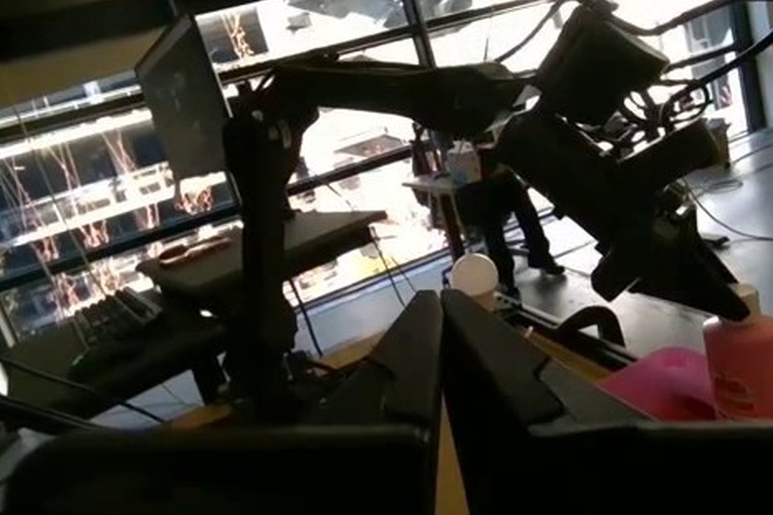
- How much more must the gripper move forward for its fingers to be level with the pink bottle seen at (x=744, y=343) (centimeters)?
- 21.6 cm
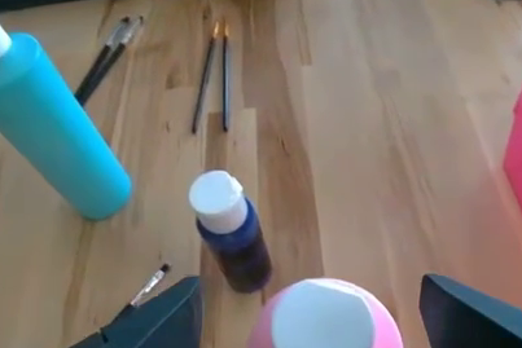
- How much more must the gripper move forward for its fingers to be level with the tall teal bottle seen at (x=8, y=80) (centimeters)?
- 14.0 cm
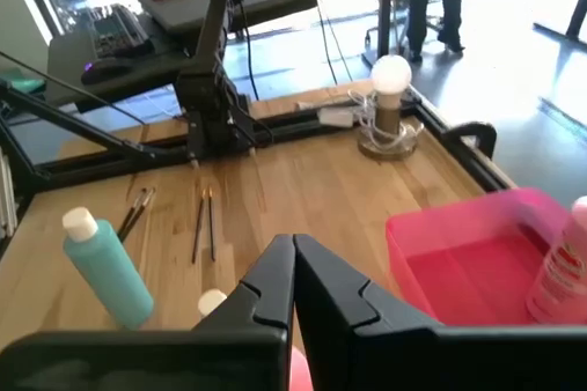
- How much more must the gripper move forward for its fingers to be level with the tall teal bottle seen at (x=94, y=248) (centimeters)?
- 22.3 cm
